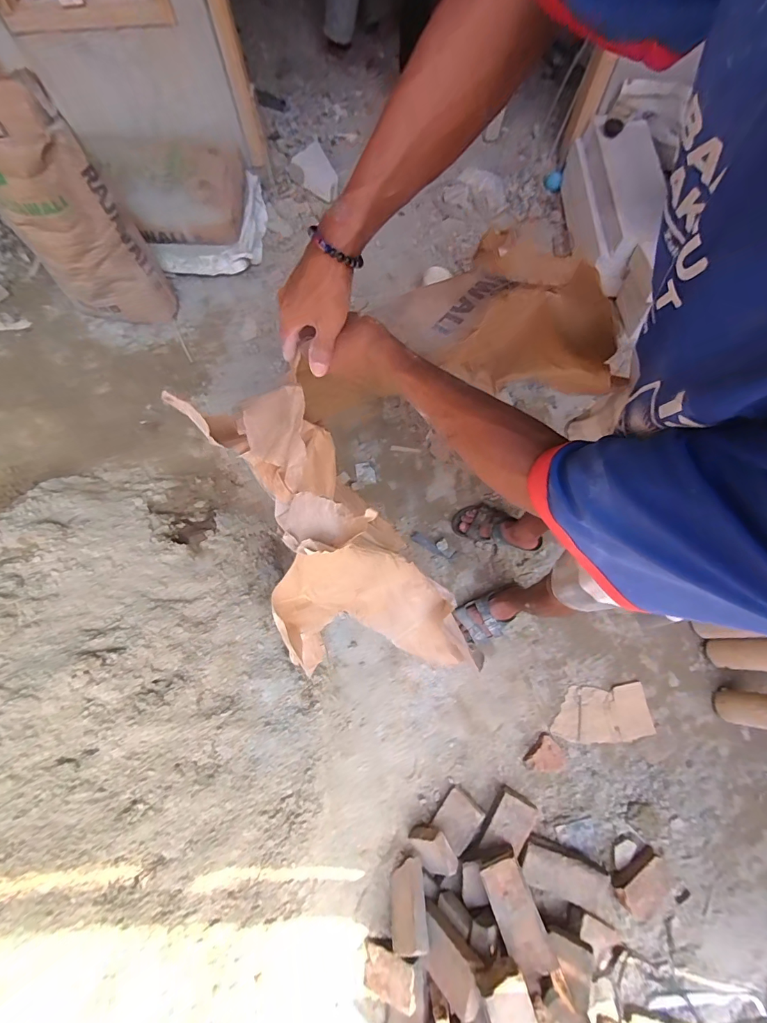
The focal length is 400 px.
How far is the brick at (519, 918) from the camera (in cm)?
93.2
